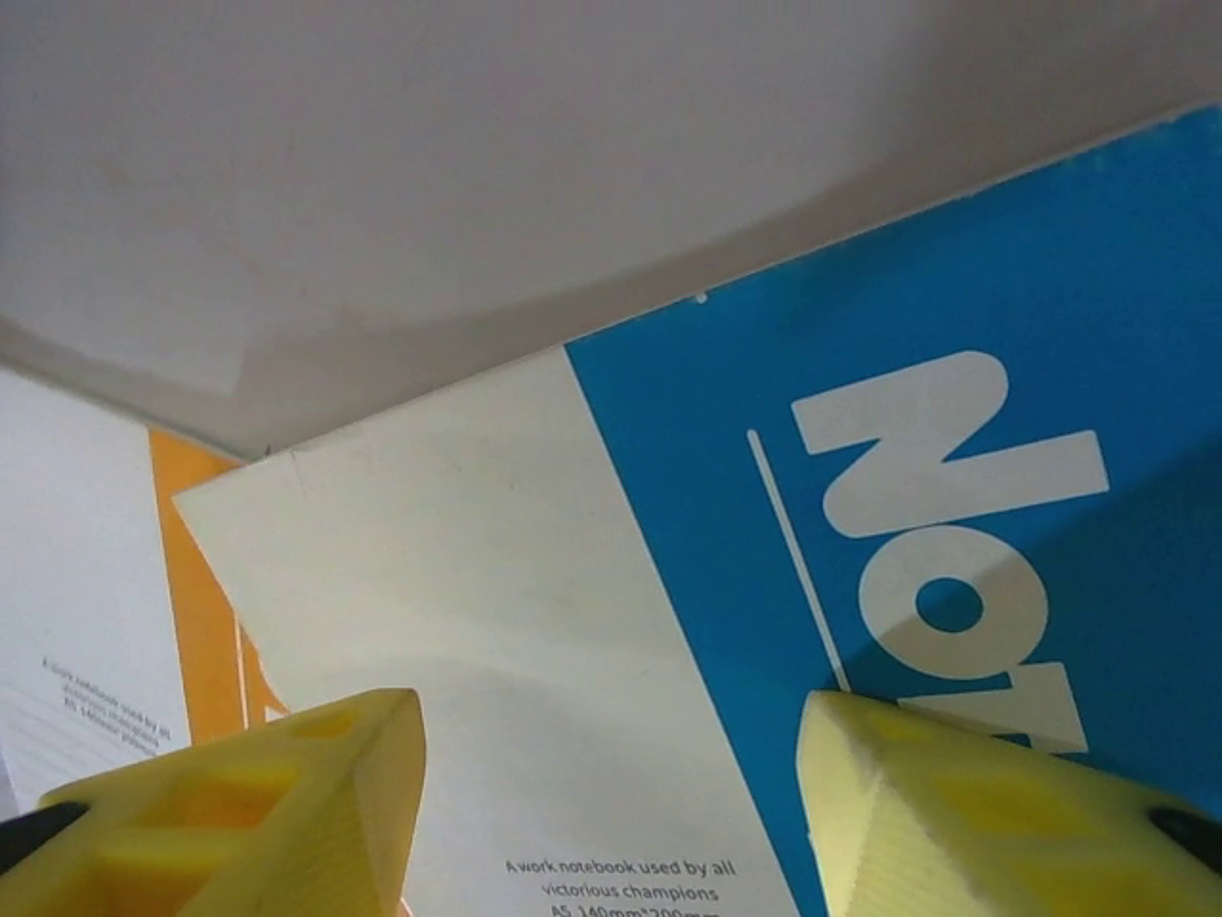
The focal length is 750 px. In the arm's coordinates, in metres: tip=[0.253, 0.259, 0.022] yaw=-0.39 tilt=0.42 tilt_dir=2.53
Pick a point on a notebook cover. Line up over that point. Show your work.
Notebook cover: at (917, 478)
Going straight down, the gripper lands at: (642, 687)
Gap right in the image ≈ 0.030 m
Gap up in the image ≈ 0.036 m
Image right, in the arm's axes = (cos(yaw), sin(yaw)) = (cos(-0.39), sin(-0.39)) = (0.925, -0.380)
Image up, in the arm's axes = (-sin(yaw), cos(yaw)) = (0.380, 0.925)
Move = gap right × image right + gap up × image up = 0.030 × (0.925, -0.380) + 0.036 × (0.380, 0.925) = (0.041, 0.022) m
Target = tip + move = (0.253, 0.259) + (0.041, 0.022) = (0.294, 0.281) m
Distance to move = √(0.041² + 0.022²) = 0.047 m
Lined up already (within 0.02 m)? 0.047 ≥ 0.02, so no
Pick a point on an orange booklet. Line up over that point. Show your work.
Orange booklet: at (96, 631)
Going straight down, the gripper lands at: (642, 687)
Gap right in the image ≈ -0.124 m
Gap up in the image ≈ -0.027 m (as if seen from straight overhead; perspective puts the point's pixel above the landing spot)
Image right, in the arm's axes = (cos(yaw), sin(yaw)) = (cos(-0.39), sin(-0.39)) = (0.925, -0.380)
Image up, in the arm's axes = (-sin(yaw), cos(yaw)) = (0.380, 0.925)
Move = gap right × image right + gap up × image up = -0.124 × (0.925, -0.380) + (-0.027) × (0.380, 0.925) = (-0.125, 0.022) m
Target = tip + move = (0.253, 0.259) + (-0.125, 0.022) = (0.128, 0.281) m
Distance to move = √((-0.125)² + 0.022²) = 0.127 m
Lined up already (within 0.02 m)? 0.127 ≥ 0.02, so no
